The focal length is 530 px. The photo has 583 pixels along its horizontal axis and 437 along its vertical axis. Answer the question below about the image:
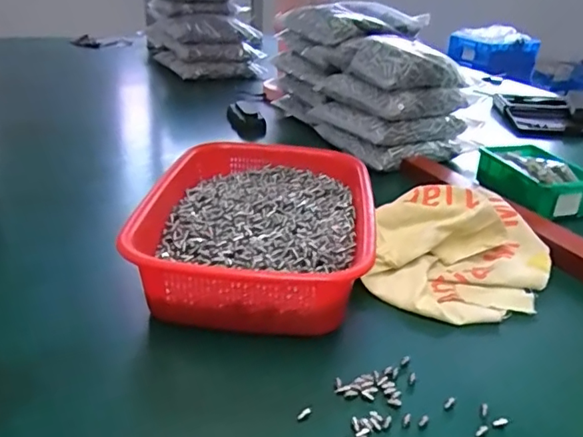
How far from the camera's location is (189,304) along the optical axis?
427 millimetres

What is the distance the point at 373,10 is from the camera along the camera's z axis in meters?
0.885

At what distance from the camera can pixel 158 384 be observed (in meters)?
0.414

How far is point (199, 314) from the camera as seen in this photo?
1.421 ft

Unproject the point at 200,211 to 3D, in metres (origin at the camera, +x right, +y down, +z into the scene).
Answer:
(-0.086, -0.007, 0.512)

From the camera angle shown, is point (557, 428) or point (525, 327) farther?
point (525, 327)

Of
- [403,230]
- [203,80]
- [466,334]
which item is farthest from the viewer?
[203,80]

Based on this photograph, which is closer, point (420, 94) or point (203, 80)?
point (420, 94)

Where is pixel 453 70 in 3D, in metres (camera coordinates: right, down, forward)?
(0.242, -0.220, 0.784)

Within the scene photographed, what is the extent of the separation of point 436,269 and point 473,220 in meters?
0.064

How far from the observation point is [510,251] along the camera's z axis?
0.567 meters

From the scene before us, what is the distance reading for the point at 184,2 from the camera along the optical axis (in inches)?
50.21

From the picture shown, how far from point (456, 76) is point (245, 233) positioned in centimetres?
47.3

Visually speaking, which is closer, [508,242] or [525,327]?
[525,327]

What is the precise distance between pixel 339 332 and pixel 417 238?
0.142m

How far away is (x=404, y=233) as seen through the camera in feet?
1.778

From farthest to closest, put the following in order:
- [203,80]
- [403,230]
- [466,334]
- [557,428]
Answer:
[203,80] → [403,230] → [466,334] → [557,428]

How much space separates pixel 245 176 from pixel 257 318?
8.94 inches

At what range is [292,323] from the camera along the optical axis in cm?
42.8

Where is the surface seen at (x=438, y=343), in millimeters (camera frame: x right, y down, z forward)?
(123, 105, 441)

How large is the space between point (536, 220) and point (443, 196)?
0.155 m

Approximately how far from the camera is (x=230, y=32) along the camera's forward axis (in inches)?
51.19

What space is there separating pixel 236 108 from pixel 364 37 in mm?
284
